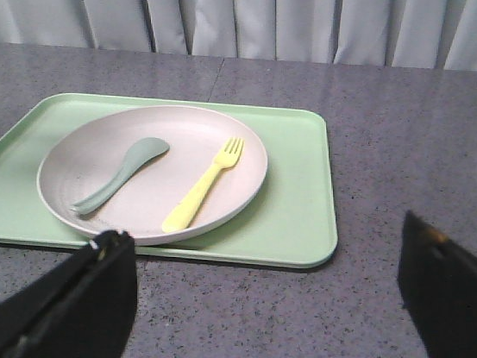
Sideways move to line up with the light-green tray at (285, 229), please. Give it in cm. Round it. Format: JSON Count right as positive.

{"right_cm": 2}

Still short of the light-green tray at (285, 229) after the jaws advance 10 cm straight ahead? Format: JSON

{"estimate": true}

